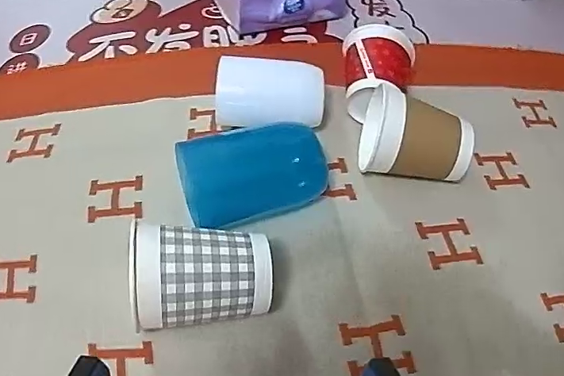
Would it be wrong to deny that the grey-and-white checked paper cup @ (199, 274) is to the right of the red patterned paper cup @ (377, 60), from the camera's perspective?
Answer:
No.
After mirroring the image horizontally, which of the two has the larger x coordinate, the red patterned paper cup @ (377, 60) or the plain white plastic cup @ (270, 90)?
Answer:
The plain white plastic cup.
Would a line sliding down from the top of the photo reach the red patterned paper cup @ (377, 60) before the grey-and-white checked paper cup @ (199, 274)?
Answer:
Yes.
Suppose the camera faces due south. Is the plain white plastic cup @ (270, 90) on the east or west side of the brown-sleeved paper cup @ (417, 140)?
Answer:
East.
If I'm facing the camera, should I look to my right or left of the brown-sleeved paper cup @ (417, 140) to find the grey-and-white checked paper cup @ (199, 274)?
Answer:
Right.
